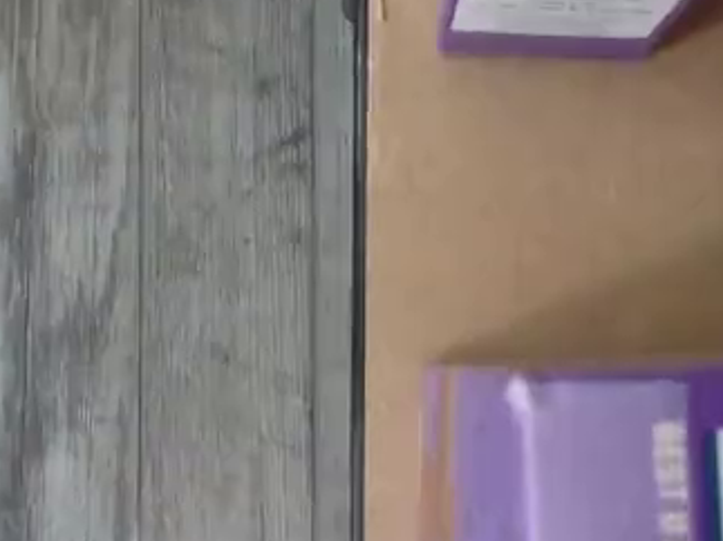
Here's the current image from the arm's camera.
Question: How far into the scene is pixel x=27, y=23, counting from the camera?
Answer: 37.7 cm

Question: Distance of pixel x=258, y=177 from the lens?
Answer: 37.5 cm

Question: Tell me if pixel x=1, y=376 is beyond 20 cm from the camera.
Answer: yes

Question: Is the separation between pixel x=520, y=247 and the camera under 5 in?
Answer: no

